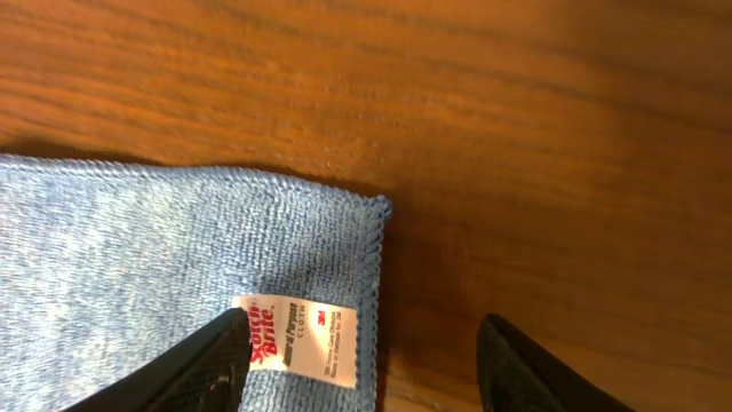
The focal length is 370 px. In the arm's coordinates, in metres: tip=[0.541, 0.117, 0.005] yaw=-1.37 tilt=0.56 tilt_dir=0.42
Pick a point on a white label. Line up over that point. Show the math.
White label: at (301, 330)
Where the gripper would land: (366, 332)
Offset right in the image ~ -0.018 m
Offset up in the image ~ 0.000 m
Image right, in the arm's axes = (cos(yaw), sin(yaw)) = (cos(-1.37), sin(-1.37)) = (0.199, -0.980)
Image up, in the arm's axes = (-sin(yaw), cos(yaw)) = (0.980, 0.199)
Move = offset right * image right + offset up * image up = -0.018 * (0.199, -0.980) + 0.000 * (0.980, 0.199) = (-0.004, 0.018) m
Goal = tip + move = (0.541, 0.117) + (-0.004, 0.018) = (0.537, 0.135) m
Length of the move = sqrt((-0.004)**2 + 0.018**2) = 0.018 m
Lined up to begin with (within 0.02 m)? 0.018 < 0.02, so yes
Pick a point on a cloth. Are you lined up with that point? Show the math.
Cloth: at (138, 242)
Where the gripper would land: (366, 332)
Offset right in the image ~ -0.073 m
Offset up in the image ~ 0.025 m
Image right, in the arm's axes = (cos(yaw), sin(yaw)) = (cos(-1.37), sin(-1.37)) = (0.199, -0.980)
Image up, in the arm's axes = (-sin(yaw), cos(yaw)) = (0.980, 0.199)
Move = offset right * image right + offset up * image up = -0.073 * (0.199, -0.980) + 0.025 * (0.980, 0.199) = (0.010, 0.077) m
Goal = tip + move = (0.541, 0.117) + (0.010, 0.077) = (0.551, 0.194) m
Length of the move = sqrt(0.010**2 + 0.077**2) = 0.078 m
Lined up (within 0.02 m)? 0.078 >= 0.02, so no
